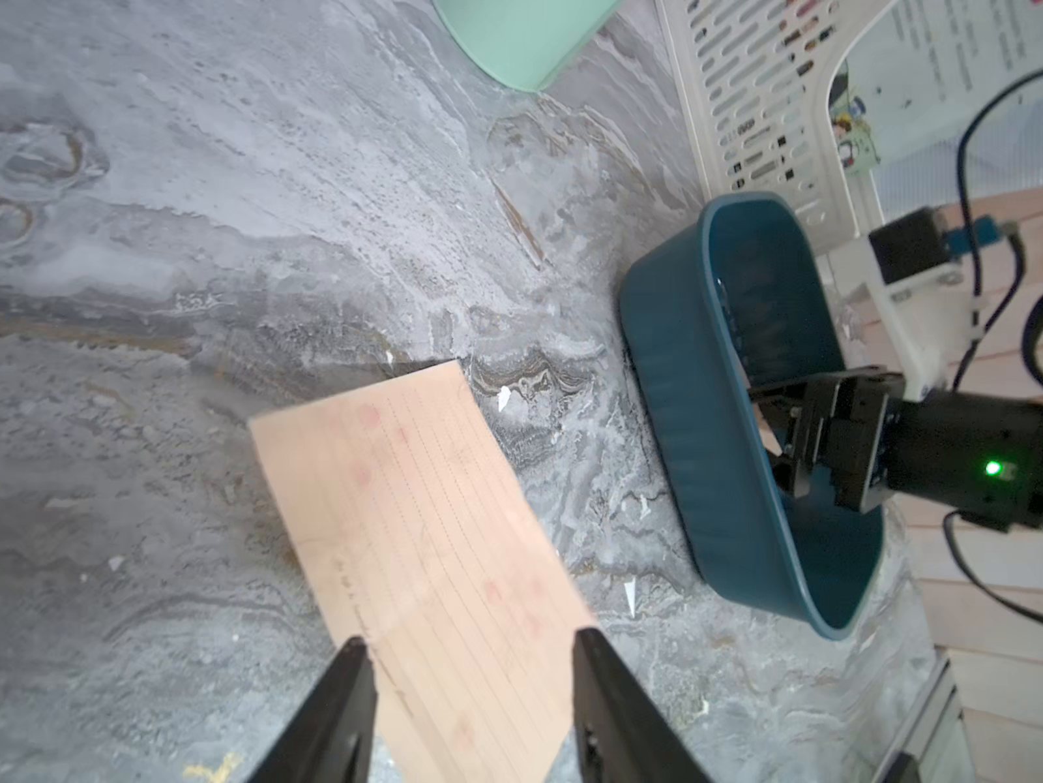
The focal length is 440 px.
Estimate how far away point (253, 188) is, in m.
0.167
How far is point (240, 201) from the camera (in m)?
0.164
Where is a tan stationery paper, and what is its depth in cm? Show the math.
Pixel: (430, 561)
Edge pixels: (330, 632), (541, 528)
Span in pixels = √((541 - 330)² + (632 - 528)²) = 235 px
Physical span ≈ 10.3 cm
Distance from the camera = focal length · physical span / span in pixels = 440 · 10.3 / 235 = 19.3 cm
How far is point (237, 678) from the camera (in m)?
0.140
